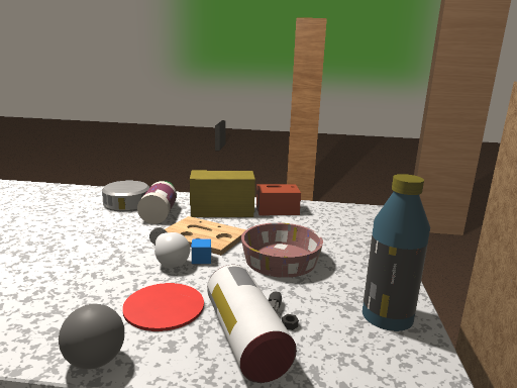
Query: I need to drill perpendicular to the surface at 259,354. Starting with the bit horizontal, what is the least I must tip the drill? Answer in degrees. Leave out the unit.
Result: 0
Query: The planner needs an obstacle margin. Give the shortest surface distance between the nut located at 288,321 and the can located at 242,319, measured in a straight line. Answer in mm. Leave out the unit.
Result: 21
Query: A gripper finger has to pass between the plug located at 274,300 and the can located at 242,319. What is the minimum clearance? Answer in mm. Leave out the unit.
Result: 11
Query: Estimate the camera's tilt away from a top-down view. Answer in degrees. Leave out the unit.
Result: 71
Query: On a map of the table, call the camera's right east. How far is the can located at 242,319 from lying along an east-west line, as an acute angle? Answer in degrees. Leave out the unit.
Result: 70
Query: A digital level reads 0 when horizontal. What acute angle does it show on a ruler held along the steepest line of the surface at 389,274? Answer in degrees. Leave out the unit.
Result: 90
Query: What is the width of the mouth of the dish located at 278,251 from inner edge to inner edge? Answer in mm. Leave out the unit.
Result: 107
